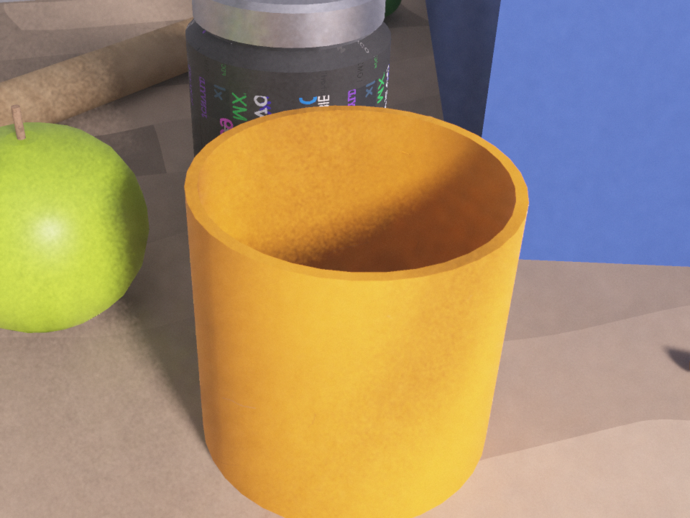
[INFO] greater camera distance (the mug at (343, 346), the surface at (536, 208)): the surface at (536, 208)
[INFO] distance the surface at (645, 509) to the mug at (343, 346): 104 millimeters
[INFO] viewer distance to the surface at (516, 219): 202 millimeters
[INFO] the surface at (274, 55) z-depth: 277 millimeters
[INFO] larger camera distance the surface at (162, 235) or the surface at (512, 270): the surface at (162, 235)
[INFO] the surface at (645, 509) range from camera: 235 millimeters
